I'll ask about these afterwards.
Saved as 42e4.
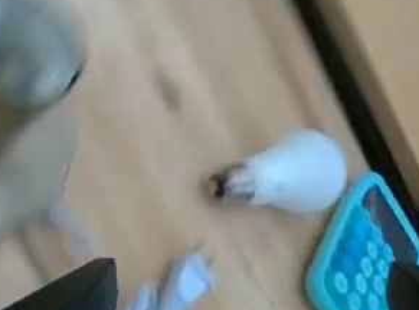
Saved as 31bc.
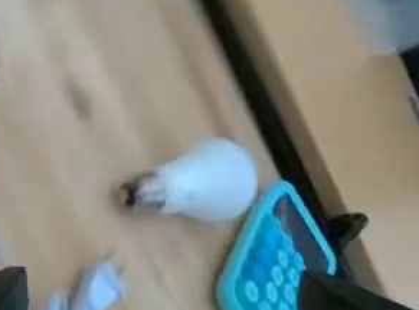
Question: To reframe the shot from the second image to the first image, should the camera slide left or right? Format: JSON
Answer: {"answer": "left"}

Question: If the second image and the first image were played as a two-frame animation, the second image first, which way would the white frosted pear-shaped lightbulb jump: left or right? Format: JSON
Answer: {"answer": "right"}

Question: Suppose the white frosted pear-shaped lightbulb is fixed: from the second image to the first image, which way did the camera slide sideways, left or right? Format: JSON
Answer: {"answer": "left"}

